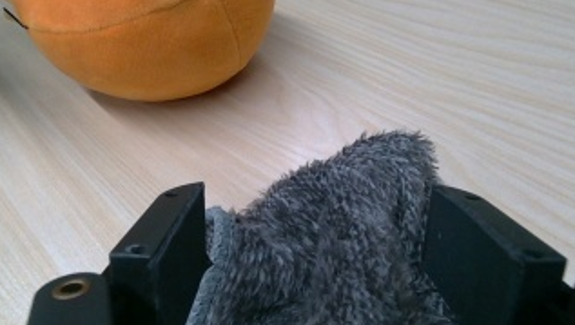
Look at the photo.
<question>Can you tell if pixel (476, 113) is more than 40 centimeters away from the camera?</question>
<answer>no</answer>
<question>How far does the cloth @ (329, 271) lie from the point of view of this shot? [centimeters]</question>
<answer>The camera is 11.1 centimeters from the cloth @ (329, 271).</answer>
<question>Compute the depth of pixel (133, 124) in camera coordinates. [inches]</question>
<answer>It's roughly 8.6 inches from the lens.</answer>
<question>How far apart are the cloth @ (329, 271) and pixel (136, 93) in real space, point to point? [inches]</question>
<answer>roughly 5.5 inches</answer>
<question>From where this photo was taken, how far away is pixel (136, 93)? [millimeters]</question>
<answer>Maybe 197 millimeters.</answer>
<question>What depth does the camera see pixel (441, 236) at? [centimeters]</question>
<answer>Its depth is about 9.3 centimeters.</answer>
